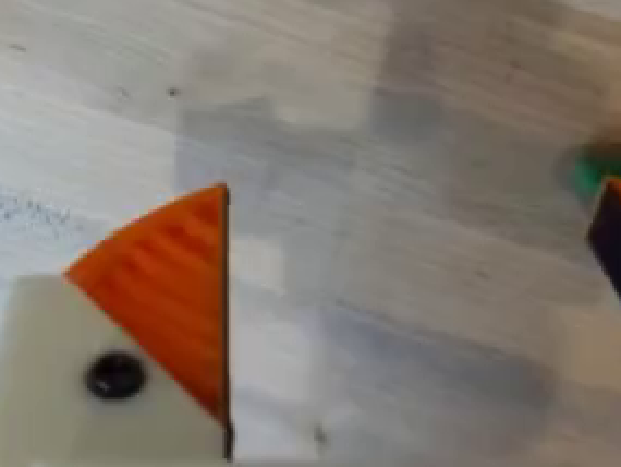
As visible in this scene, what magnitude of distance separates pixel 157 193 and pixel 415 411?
0.143 meters

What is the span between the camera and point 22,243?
0.340m

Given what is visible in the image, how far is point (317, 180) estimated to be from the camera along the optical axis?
327 mm

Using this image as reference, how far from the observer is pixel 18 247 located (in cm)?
34.1

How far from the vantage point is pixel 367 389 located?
0.349m

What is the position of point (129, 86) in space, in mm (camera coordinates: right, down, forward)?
(-75, -61, 320)

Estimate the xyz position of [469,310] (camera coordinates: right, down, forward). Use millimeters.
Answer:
(64, 31, 337)

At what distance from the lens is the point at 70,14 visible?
31.4 cm

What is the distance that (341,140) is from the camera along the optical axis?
32.2 centimetres

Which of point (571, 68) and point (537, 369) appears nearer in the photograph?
point (571, 68)

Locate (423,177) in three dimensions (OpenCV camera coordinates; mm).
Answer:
(45, -23, 325)

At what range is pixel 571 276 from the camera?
0.332 metres

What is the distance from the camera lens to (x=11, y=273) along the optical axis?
34.4cm

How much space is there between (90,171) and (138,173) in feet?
0.069

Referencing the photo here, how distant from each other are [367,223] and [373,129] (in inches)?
1.52

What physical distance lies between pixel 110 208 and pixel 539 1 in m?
0.190

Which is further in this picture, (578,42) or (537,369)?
(537,369)

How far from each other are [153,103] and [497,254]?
0.153 m

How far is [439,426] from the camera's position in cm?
35.1

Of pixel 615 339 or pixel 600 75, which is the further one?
pixel 615 339

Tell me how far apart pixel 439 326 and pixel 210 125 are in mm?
126
